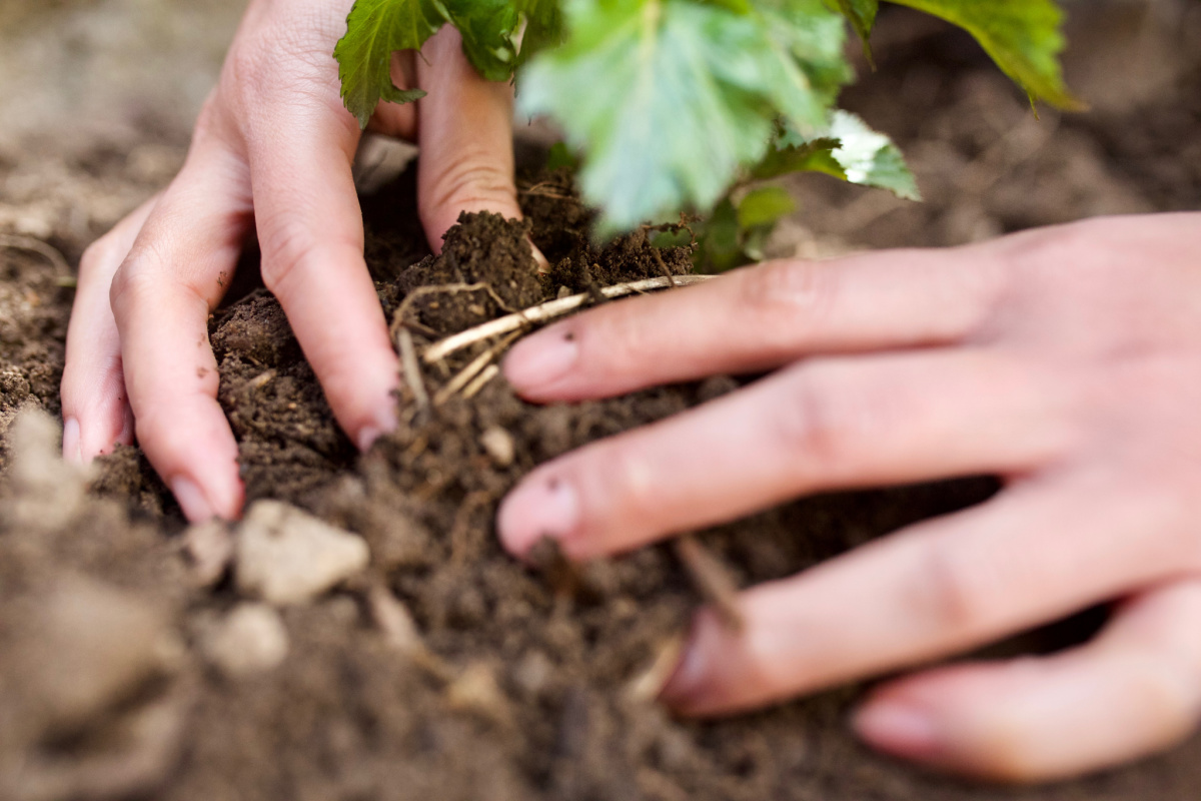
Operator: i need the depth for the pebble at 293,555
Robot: roughly 117 mm
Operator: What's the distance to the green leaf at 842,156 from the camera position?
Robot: roughly 156 mm
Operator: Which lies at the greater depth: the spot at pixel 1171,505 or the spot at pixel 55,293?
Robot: the spot at pixel 55,293
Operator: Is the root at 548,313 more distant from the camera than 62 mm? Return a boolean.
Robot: true
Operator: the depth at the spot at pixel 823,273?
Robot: roughly 132 mm
